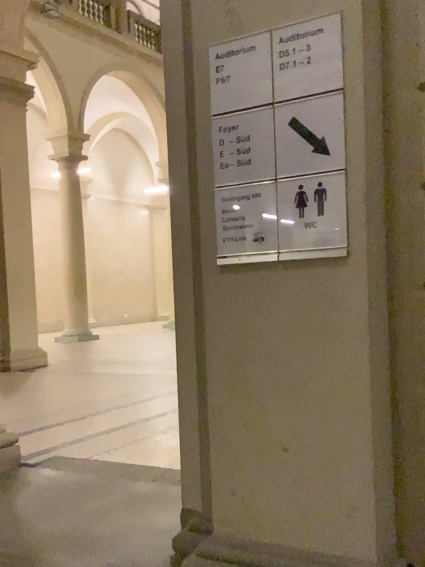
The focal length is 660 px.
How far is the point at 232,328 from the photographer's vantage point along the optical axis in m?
2.07

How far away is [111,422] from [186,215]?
2866 millimetres

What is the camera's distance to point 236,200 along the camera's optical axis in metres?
2.05

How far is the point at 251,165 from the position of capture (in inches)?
79.6

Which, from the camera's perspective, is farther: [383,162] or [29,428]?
[29,428]

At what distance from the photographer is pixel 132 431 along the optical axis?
4783 mm

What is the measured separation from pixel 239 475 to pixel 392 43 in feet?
4.54

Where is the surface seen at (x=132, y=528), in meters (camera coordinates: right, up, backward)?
(-0.36, -1.11, -2.96)

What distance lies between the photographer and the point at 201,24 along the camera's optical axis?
87.2 inches

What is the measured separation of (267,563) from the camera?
1.98 m

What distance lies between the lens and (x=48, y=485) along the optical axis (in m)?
3.67

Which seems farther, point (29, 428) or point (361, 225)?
point (29, 428)

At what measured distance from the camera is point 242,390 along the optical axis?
81.1 inches

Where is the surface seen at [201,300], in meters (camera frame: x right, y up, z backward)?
(-0.04, -0.06, -2.33)

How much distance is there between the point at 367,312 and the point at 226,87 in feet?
2.65

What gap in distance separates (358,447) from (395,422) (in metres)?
0.18

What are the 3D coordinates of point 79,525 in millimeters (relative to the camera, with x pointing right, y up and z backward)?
(-610, -1110, -3015)

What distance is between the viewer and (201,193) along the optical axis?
2.45 metres

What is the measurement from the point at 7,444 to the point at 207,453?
2193 millimetres

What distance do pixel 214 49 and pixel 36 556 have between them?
2065mm
